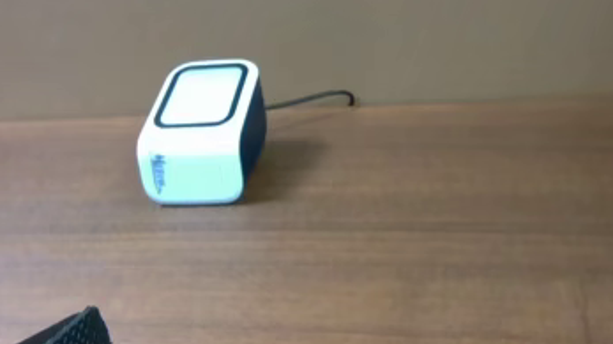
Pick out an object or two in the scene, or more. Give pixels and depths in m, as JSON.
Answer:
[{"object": "white scanner", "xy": [202, 133], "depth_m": 0.487}]

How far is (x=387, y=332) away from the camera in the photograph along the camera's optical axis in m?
0.34

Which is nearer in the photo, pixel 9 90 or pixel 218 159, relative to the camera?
pixel 218 159

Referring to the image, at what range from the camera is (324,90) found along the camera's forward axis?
64.5 centimetres

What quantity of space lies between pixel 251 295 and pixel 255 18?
0.33 metres

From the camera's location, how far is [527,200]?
1.421 feet

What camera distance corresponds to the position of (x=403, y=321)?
0.35 m

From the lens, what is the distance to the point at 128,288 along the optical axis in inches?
16.76

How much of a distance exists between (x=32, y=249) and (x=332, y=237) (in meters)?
0.24

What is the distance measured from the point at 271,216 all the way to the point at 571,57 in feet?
1.15

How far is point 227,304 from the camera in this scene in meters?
0.39

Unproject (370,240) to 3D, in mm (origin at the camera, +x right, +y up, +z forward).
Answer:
(48, -50, 423)

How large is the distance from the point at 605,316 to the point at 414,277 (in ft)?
0.39

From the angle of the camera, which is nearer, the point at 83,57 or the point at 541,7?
the point at 541,7

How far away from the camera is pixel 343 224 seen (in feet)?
1.47

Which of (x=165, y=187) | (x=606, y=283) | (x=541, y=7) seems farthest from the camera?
(x=541, y=7)

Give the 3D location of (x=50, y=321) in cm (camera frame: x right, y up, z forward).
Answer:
(-16.6, -9.8, 40.8)

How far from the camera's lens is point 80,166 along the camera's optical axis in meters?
0.61
